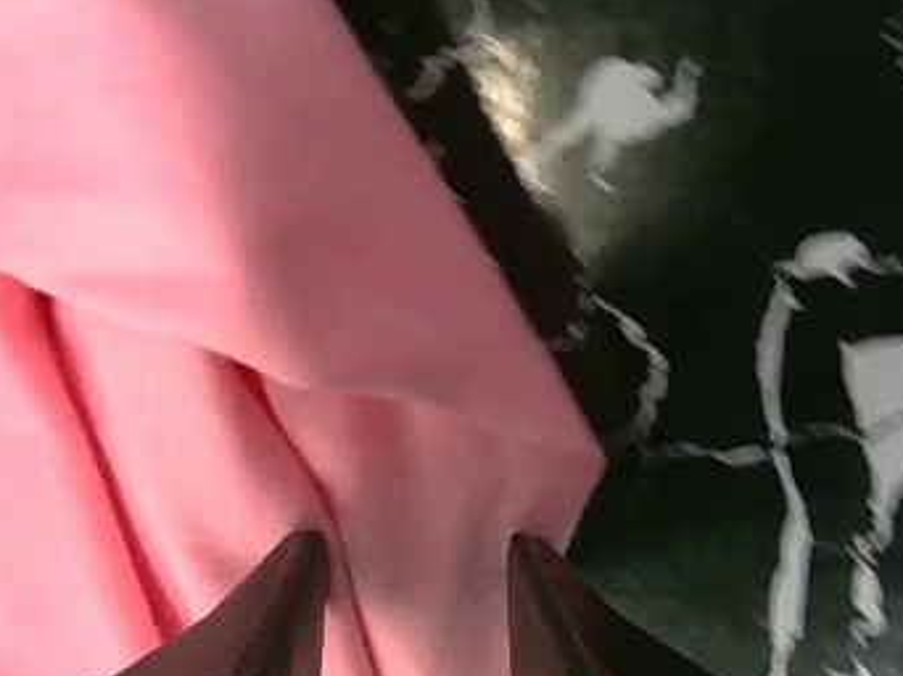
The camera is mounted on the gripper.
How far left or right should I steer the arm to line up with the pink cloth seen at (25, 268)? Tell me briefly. Should be 5.3 cm to the left.
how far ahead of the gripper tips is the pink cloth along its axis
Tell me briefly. It's 2.7 cm.
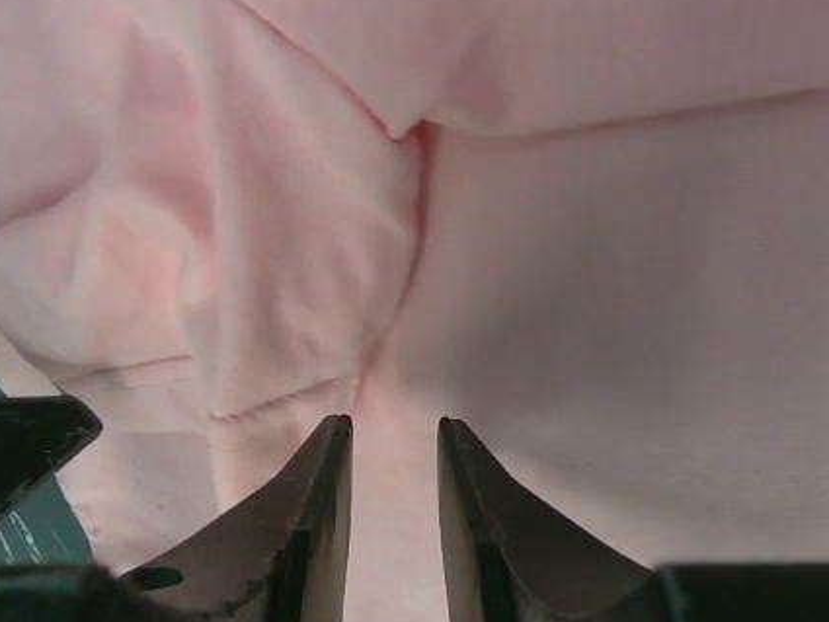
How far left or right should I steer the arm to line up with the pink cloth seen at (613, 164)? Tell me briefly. Should be 3.2 cm to the right.
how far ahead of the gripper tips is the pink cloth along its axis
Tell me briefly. It's 0.8 cm.
